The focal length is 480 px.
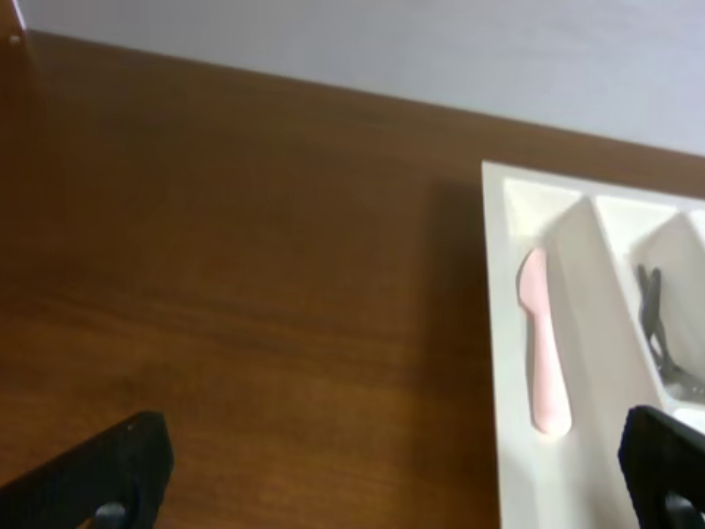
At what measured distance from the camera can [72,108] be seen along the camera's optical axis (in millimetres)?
515

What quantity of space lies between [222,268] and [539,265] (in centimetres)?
24.5

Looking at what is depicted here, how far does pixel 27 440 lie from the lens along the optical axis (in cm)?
25.8

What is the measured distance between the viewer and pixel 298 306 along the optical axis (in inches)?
13.23

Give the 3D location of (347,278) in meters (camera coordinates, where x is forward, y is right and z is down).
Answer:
(0.359, -0.003, 0.010)

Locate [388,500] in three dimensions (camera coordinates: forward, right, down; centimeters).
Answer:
(24.1, 1.9, 12.0)

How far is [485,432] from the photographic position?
0.271 metres

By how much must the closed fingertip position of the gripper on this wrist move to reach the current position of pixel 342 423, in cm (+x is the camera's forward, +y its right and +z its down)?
(17.7, -1.4, 5.6)

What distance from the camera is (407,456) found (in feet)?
0.849

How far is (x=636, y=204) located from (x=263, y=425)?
1.109ft

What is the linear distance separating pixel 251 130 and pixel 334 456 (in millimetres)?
365

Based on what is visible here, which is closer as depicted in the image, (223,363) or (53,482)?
(53,482)

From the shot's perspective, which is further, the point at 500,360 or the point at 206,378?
the point at 206,378

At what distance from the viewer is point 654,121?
0.555 metres

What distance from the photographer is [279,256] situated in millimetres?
372

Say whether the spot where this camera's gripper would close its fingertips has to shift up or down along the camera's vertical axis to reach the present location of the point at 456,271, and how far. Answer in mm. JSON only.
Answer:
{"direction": "up", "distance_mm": 29}

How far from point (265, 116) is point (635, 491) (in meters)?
0.517

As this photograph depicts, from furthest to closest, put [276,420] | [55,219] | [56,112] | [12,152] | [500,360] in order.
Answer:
[56,112] → [12,152] → [55,219] → [276,420] → [500,360]

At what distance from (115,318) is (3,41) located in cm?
50.6

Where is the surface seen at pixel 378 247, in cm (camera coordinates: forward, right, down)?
(38.7, 2.2, -1.4)

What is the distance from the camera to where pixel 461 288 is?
0.358m

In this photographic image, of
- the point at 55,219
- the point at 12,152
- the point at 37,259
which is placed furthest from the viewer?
the point at 12,152

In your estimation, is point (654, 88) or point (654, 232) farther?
point (654, 88)

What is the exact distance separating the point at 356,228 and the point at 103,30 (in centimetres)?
47.7

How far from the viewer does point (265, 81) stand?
60.5 centimetres

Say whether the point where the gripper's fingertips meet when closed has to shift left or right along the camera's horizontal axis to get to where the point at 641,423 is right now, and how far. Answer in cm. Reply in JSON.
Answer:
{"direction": "right", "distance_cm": 4.5}

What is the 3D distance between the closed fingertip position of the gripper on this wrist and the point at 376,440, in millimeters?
182
